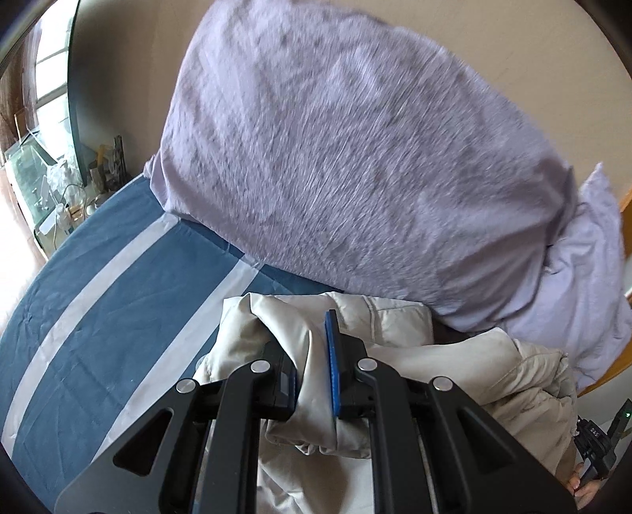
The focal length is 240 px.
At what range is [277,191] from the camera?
0.805 feet

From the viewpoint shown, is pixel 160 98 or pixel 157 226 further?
pixel 160 98

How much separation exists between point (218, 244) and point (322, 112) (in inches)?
7.78

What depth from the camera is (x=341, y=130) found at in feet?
0.669

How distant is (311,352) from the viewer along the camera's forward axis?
8.9cm

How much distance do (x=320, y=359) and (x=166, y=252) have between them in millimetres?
250

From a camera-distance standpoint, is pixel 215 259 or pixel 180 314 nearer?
pixel 180 314

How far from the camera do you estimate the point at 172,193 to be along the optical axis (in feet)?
0.842

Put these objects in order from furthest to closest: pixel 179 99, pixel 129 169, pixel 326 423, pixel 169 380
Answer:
pixel 129 169 > pixel 179 99 > pixel 169 380 > pixel 326 423

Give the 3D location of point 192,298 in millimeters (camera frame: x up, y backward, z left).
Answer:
(-47, -236, 132)

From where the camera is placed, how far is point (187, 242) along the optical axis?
0.892 ft

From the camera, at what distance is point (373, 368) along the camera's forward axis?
7.5 centimetres

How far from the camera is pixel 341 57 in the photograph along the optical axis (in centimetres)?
17.4

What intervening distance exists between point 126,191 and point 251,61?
25.3 centimetres

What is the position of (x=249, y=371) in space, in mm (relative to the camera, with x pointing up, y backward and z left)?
(-40, -75, 23)

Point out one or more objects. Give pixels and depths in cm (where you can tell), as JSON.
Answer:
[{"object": "lilac duvet", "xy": [355, 157], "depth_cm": 20.9}, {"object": "blue striped bed", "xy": [98, 297]}, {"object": "beige padded jacket", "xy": [395, 356]}]

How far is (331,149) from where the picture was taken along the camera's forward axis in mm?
214

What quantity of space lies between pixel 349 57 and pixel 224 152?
16.4 cm
